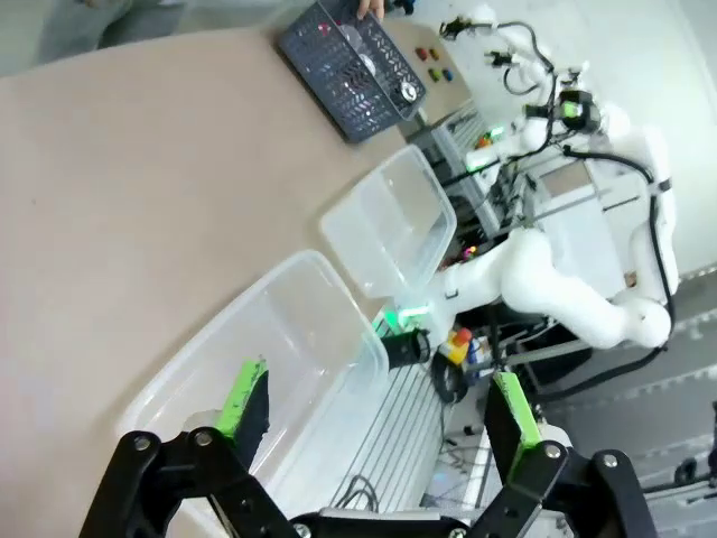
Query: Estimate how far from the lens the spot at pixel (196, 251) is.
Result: 48.3 centimeters
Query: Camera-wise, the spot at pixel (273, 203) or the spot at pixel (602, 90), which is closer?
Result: the spot at pixel (273, 203)
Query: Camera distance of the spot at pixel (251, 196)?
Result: 58.0 centimeters
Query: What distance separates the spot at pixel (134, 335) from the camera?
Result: 39.1 centimeters
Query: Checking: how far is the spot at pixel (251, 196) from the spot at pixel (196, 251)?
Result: 13.7 centimeters
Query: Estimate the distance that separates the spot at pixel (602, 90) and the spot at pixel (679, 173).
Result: 79.8 centimeters
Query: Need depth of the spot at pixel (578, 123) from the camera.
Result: 68.7 centimeters
